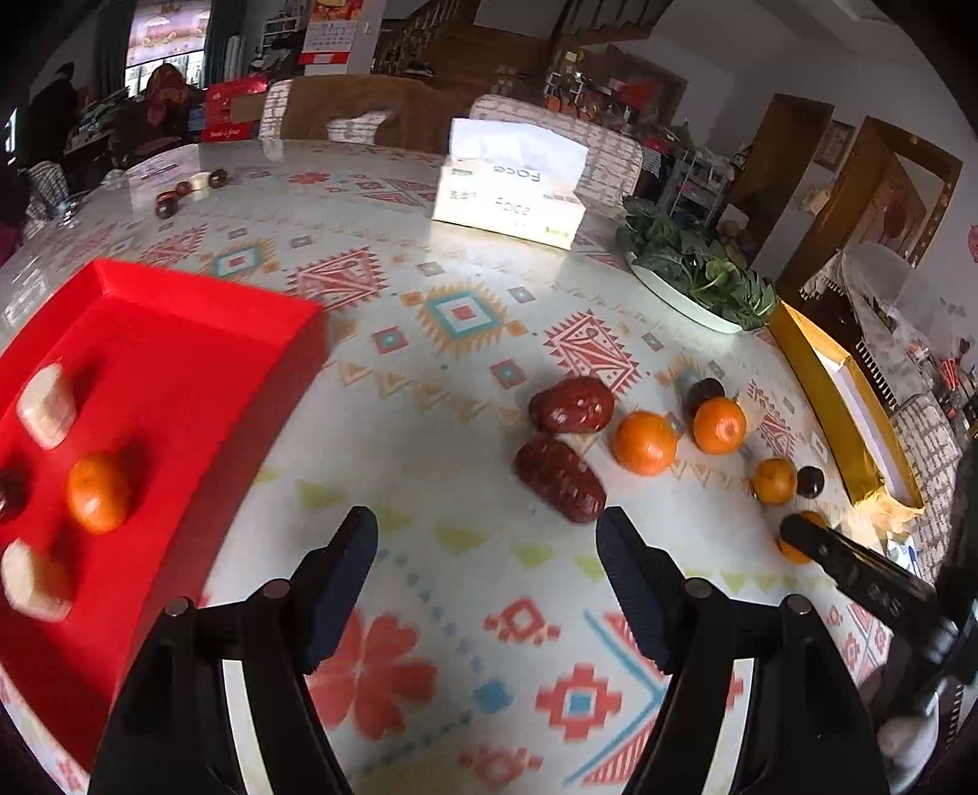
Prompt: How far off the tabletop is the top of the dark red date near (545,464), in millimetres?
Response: 26mm

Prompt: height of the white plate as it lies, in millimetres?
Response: 15mm

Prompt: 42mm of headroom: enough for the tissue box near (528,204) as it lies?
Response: no

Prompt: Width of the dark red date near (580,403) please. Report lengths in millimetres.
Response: 27mm

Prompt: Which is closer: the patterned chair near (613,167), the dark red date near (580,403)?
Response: the dark red date

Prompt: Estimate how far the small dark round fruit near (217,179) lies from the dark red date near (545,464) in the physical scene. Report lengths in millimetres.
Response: 486mm

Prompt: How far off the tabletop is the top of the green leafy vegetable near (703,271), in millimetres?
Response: 60mm

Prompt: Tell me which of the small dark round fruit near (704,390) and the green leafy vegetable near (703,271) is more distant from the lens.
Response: the green leafy vegetable

